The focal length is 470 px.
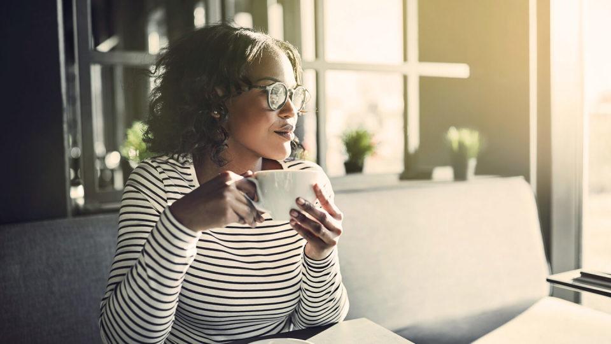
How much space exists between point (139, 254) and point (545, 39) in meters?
2.29

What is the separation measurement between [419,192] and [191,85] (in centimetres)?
114

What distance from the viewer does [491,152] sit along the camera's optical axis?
2553 mm

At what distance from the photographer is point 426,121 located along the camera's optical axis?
2613mm

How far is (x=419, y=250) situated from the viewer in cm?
184

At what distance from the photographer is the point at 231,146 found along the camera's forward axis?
1.09m

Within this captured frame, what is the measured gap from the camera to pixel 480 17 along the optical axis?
2.52m

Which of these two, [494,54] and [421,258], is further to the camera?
[494,54]

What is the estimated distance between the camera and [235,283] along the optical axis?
99cm

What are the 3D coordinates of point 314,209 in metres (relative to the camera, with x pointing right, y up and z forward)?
(0.01, -0.06, 0.73)

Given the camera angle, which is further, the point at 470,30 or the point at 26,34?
the point at 470,30

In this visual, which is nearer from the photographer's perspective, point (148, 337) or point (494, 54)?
point (148, 337)

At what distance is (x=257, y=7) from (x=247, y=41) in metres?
1.77

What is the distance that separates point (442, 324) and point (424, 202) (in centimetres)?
48

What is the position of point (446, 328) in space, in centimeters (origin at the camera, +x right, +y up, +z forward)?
(55, -61, 183)

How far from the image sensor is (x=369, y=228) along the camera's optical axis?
174 centimetres

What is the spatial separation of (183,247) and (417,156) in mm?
1968

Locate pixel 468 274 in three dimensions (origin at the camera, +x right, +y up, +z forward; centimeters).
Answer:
(67, -42, 191)

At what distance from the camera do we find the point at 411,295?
179 cm

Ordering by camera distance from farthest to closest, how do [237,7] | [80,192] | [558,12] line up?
[237,7] → [558,12] → [80,192]

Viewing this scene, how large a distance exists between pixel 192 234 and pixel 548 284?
1933 millimetres

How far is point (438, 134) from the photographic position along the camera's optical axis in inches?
102

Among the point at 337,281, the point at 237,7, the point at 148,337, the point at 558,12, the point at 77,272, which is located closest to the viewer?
the point at 148,337
